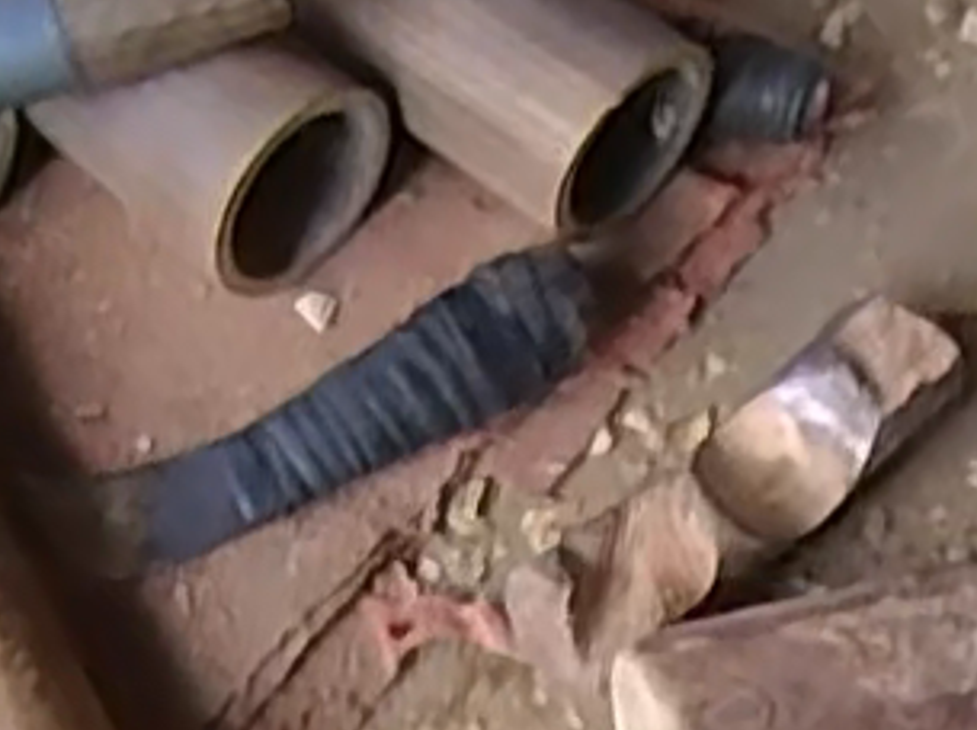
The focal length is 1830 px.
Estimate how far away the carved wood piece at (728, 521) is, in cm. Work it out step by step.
Edge pixels: (517, 660), (948, 330)
True size ≈ 17.7 cm
Apparent size = sqrt((948 - 517)^2 + (660 - 330)^2) = 543 px
Depth = focal length * true size / apparent size = 1830 * 17.7 / 543 = 59.7 cm
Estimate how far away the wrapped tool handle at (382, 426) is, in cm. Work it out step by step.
Edge pixels: (121, 558), (600, 283)
True size ≈ 18.5 cm
Apparent size = sqrt((600 - 121)^2 + (558 - 283)^2) = 552 px
Depth = focal length * true size / apparent size = 1830 * 18.5 / 552 = 61.3 cm
